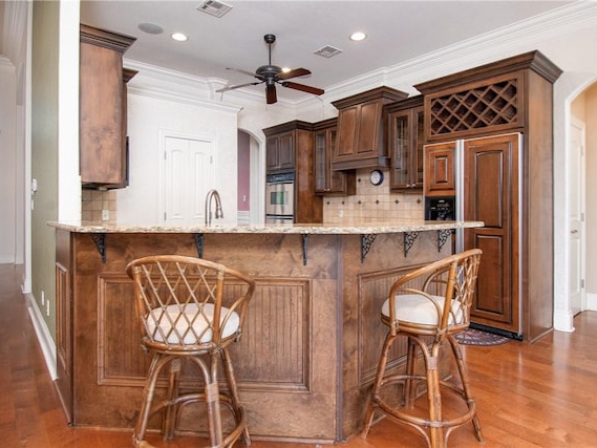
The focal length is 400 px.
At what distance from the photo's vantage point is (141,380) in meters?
2.08

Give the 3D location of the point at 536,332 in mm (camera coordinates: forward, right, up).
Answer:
(3559, 2147, -973)

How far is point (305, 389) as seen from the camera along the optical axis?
6.59ft

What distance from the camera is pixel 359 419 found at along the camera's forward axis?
2082 mm

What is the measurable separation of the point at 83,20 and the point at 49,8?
1.20 metres

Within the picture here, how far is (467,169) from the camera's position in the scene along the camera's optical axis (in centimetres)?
384

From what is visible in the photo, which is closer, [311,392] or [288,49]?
[311,392]

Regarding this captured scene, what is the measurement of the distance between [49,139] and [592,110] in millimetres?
5512

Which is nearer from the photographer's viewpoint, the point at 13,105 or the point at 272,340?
the point at 272,340

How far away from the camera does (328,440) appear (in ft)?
6.46

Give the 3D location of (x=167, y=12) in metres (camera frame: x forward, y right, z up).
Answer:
(3.96, -1.31, 2.12)

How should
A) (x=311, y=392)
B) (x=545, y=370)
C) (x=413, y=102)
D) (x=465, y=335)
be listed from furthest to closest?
1. (x=413, y=102)
2. (x=465, y=335)
3. (x=545, y=370)
4. (x=311, y=392)

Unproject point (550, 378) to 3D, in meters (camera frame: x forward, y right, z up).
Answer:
(2.72, 1.73, -1.06)

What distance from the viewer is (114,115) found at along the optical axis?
3391mm

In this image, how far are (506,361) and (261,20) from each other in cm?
388

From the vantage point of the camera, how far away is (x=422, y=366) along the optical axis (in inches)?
99.0

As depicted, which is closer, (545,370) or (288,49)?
(545,370)

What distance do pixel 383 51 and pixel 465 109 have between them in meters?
1.47

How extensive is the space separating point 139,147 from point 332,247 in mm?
3887

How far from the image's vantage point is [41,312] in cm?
356

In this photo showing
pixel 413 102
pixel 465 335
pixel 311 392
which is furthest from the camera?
pixel 413 102

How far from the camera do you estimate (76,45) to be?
2.68 meters

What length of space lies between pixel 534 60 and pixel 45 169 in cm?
421
